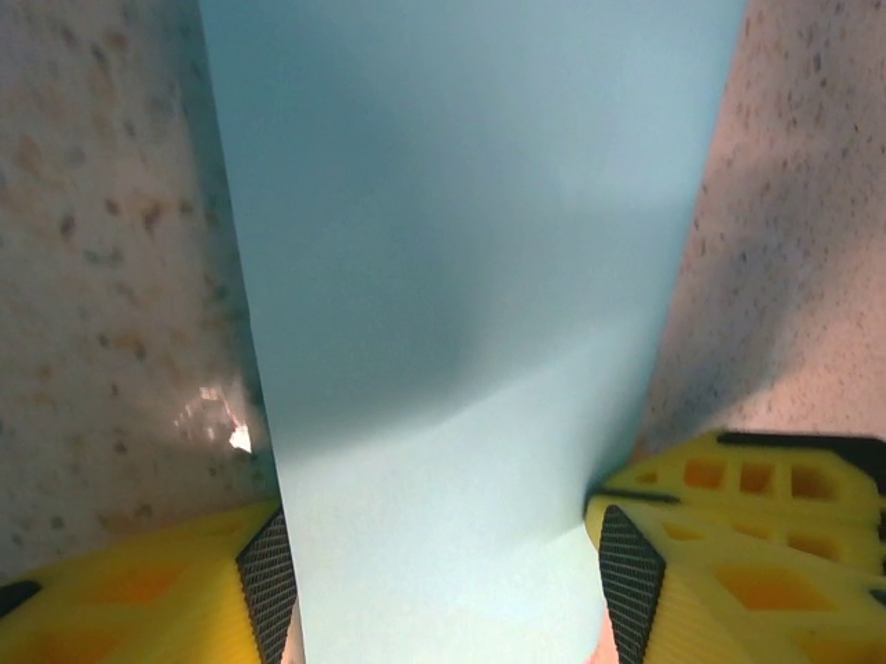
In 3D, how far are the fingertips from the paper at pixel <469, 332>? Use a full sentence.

Distance from the claw tips to the paper at pixel <469, 332> is estimated at 36 millimeters.

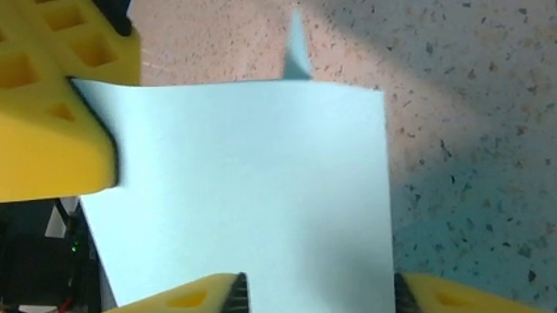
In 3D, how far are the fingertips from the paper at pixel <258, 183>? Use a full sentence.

Distance from the claw tips to the paper at pixel <258, 183> is estimated at 24 millimeters.

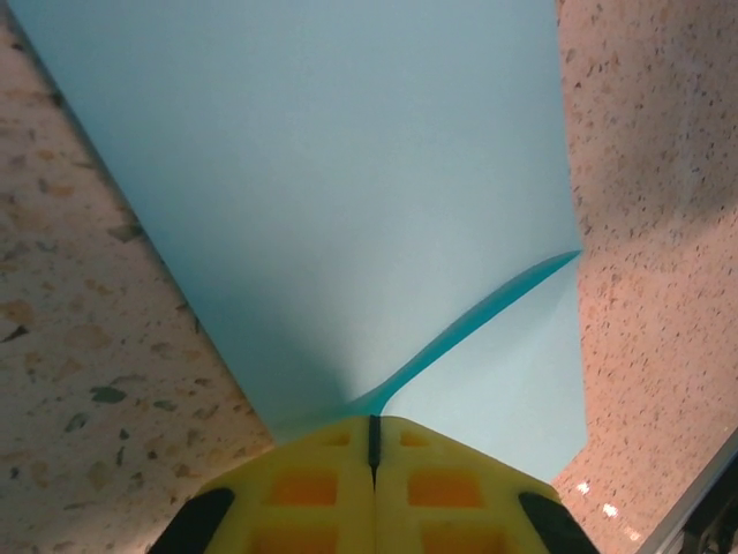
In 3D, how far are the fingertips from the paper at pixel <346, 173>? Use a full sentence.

Distance from the claw tips to the paper at pixel <346, 173> is estimated at 54 millimeters.

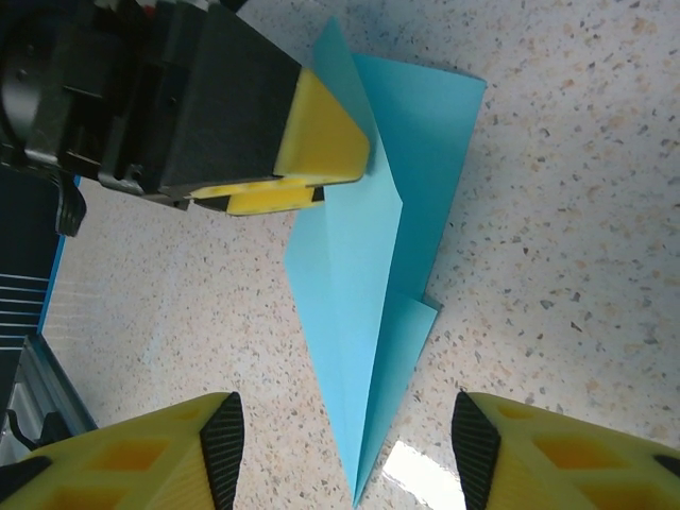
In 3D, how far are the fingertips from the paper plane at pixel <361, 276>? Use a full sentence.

Distance from the claw tips to the paper plane at pixel <361, 276> is estimated at 79 millimeters.

